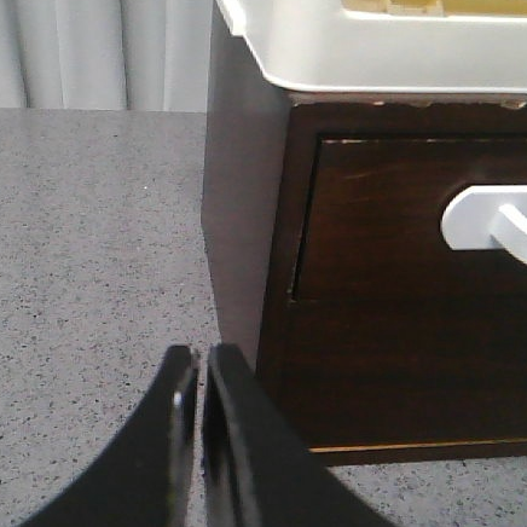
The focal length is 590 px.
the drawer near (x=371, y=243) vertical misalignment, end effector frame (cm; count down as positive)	2.5
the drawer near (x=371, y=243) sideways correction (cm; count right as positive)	7.2
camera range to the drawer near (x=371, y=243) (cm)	24.9
